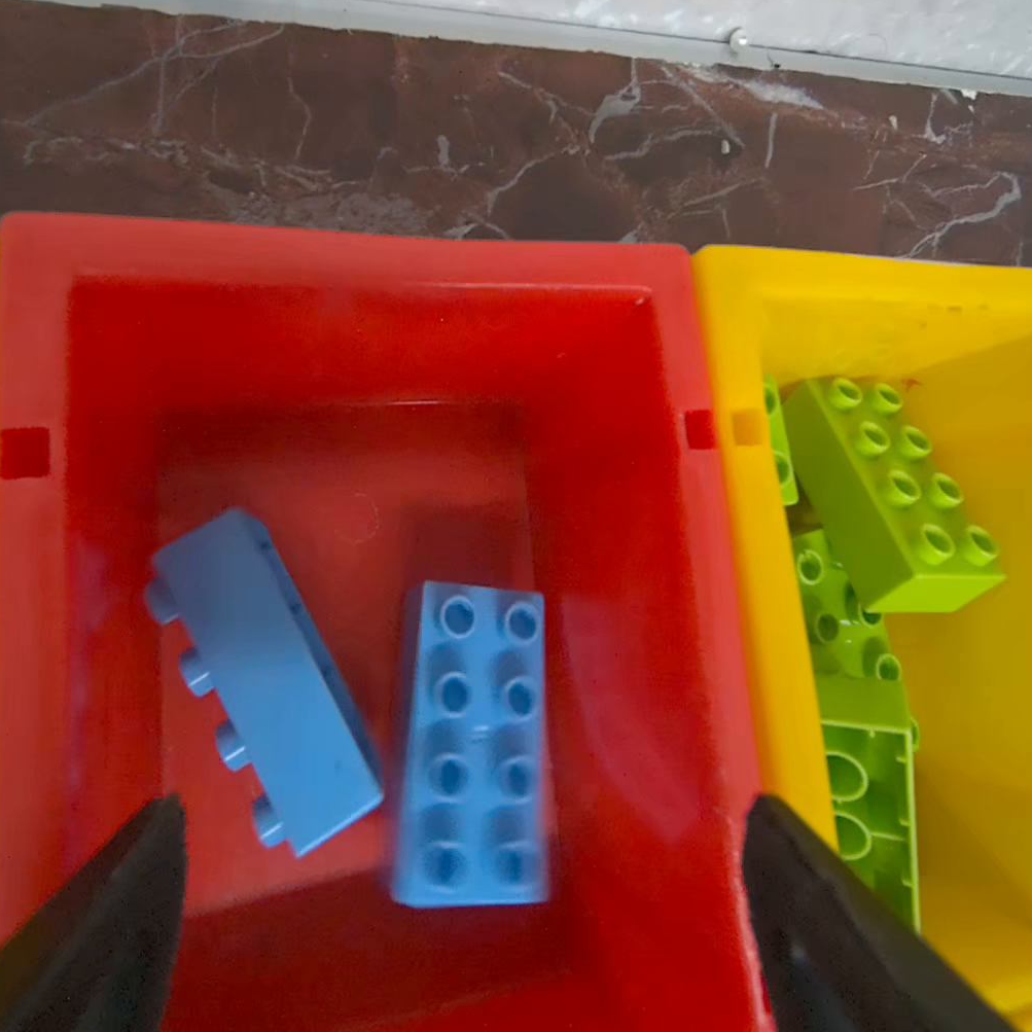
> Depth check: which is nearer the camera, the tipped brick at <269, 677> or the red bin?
red bin
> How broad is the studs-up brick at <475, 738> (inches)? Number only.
1.2
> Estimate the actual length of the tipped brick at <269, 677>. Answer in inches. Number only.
2.6
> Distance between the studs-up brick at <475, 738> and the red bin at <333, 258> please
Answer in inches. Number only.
3.9
